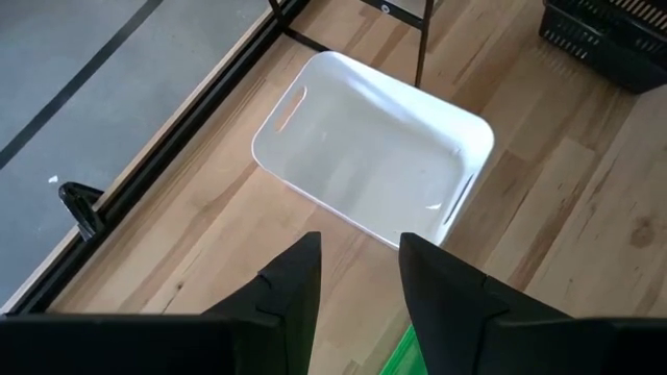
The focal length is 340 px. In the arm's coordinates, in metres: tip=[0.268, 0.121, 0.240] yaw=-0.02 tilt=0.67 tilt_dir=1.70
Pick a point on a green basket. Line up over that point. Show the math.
Green basket: pixel (409, 352)
Where the gripper would land: (375, 285)
Error right in the picture ≈ 0.030 m
Error up in the picture ≈ -0.064 m
Picture right, in the arm's axes = (cos(yaw), sin(yaw)) = (cos(-0.02), sin(-0.02)) = (1.000, -0.020)
Picture up, in the arm's axes = (-sin(yaw), cos(yaw)) = (0.020, 1.000)
Move = error right * picture right + error up * picture up = 0.030 * (1.000, -0.020) + (-0.064) * (0.020, 1.000) = (0.029, -0.065) m
Target = tip + move = (0.268, 0.121) + (0.029, -0.065) = (0.297, 0.056) m
Distance to move = sqrt(0.029^2 + (-0.065)^2) = 0.071 m
Lined up before moving (within 0.02 m)? 0.071 >= 0.02, so no
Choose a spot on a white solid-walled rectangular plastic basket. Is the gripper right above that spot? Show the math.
White solid-walled rectangular plastic basket: pixel (373, 147)
Where the gripper would land: (375, 285)
Error right in the picture ≈ 0.004 m
Error up in the picture ≈ 0.154 m
Picture right, in the arm's axes = (cos(yaw), sin(yaw)) = (cos(-0.02), sin(-0.02)) = (1.000, -0.020)
Picture up, in the arm's axes = (-sin(yaw), cos(yaw)) = (0.020, 1.000)
Move = error right * picture right + error up * picture up = 0.004 * (1.000, -0.020) + 0.154 * (0.020, 1.000) = (0.007, 0.154) m
Target = tip + move = (0.268, 0.121) + (0.007, 0.154) = (0.275, 0.275) m
Distance to move = sqrt(0.007^2 + 0.154^2) = 0.154 m
Lined up (within 0.02 m)? 0.154 >= 0.02, so no
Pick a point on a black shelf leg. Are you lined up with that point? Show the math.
Black shelf leg: pixel (79, 196)
Where the gripper would land: (375, 285)
Error right in the picture ≈ -0.344 m
Error up in the picture ≈ 0.101 m
Picture right, in the arm's axes = (cos(yaw), sin(yaw)) = (cos(-0.02), sin(-0.02)) = (1.000, -0.020)
Picture up, in the arm's axes = (-sin(yaw), cos(yaw)) = (0.020, 1.000)
Move = error right * picture right + error up * picture up = -0.344 * (1.000, -0.020) + 0.101 * (0.020, 1.000) = (-0.342, 0.108) m
Target = tip + move = (0.268, 0.121) + (-0.342, 0.108) = (-0.074, 0.229) m
Distance to move = sqrt((-0.342)^2 + 0.108^2) = 0.359 m
Lined up (within 0.02 m)? 0.359 >= 0.02, so no
